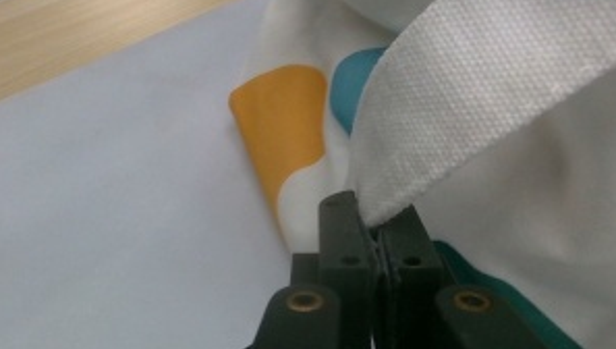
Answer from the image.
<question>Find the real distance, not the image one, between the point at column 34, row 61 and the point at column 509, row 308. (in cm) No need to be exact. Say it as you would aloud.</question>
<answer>Thirty-four centimetres.</answer>
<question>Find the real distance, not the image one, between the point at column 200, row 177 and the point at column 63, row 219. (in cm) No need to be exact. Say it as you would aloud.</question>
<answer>Seven centimetres.</answer>
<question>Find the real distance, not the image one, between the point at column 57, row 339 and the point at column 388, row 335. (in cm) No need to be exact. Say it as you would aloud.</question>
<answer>Twenty centimetres.</answer>
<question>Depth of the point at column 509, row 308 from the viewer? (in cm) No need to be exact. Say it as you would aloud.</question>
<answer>Seven centimetres.</answer>
